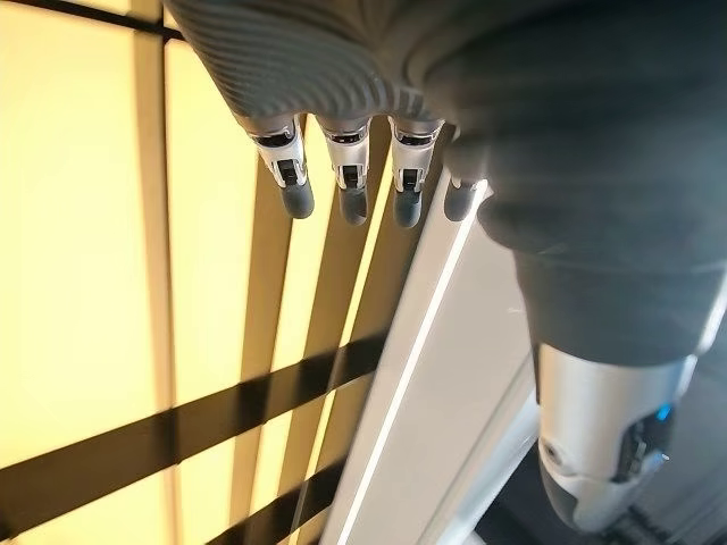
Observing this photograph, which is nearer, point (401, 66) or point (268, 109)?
point (401, 66)

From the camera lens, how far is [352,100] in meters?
0.075

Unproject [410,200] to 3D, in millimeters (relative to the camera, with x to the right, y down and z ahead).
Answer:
(20, -46, 175)

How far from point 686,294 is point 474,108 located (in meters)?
0.038

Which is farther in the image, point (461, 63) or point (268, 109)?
point (268, 109)

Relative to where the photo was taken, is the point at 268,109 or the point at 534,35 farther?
the point at 268,109

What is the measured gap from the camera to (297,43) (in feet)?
0.207

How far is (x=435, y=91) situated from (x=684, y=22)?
0.100 feet

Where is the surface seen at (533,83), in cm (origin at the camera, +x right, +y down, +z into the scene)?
(2.0, -2.6, 4.4)

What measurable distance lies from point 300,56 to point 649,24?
54 millimetres

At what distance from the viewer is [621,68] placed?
0.039 metres

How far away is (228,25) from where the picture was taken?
6.4 cm

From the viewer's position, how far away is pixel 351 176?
0.526 ft

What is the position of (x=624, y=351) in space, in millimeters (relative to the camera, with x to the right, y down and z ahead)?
(37, 8, 51)

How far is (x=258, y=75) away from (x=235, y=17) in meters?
0.011

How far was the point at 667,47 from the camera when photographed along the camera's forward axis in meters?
0.037

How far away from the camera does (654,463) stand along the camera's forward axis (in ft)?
0.186

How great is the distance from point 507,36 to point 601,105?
14 mm

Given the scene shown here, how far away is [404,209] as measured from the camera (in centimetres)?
17.8

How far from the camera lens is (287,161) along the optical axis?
0.459 feet

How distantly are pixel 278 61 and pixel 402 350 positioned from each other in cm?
92.9
